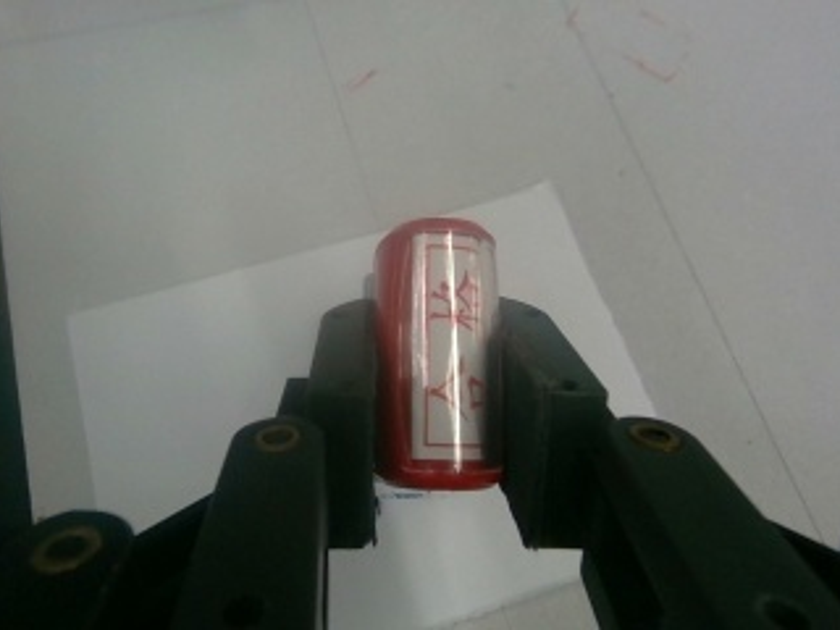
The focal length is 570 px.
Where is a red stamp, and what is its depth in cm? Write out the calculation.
Position in the image: (437, 353)
Opposite edges: (433, 218), (441, 489)
Size in the image = sqrt((441 - 433)^2 + (489 - 218)^2) = 271 px
Real size ≈ 4.5 cm
Distance = focal length * real size / size in the image = 570 * 4.5 / 271 = 9.5 cm
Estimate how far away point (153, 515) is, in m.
0.143
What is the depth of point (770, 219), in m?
0.186
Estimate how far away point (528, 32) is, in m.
0.201
